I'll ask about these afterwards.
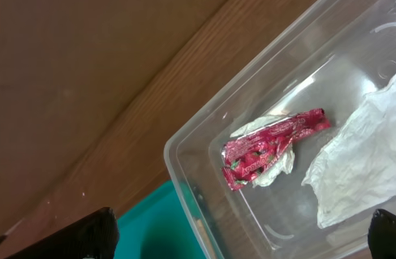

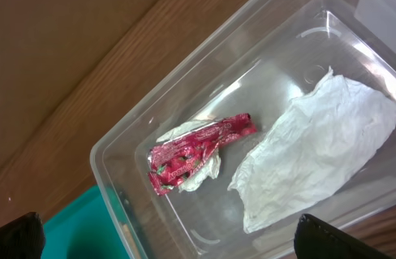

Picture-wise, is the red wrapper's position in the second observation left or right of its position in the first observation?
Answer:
Left.
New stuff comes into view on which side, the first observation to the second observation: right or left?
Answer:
Right.
